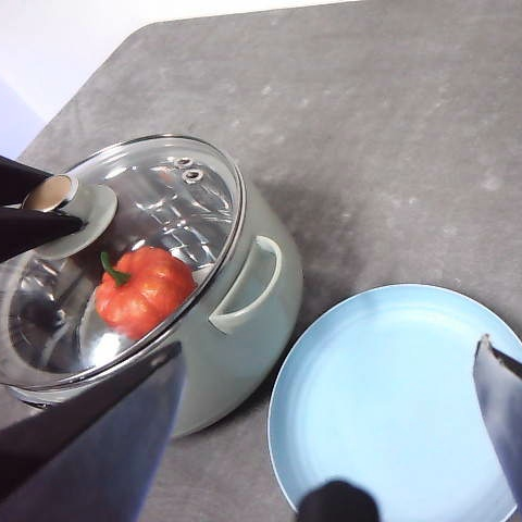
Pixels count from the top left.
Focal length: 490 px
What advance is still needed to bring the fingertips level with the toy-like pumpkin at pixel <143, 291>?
Roughly 234 mm.
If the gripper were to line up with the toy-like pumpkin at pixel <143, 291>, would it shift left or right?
Left.
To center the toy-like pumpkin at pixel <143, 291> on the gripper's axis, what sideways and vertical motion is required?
Left by 146 mm, down by 90 mm.
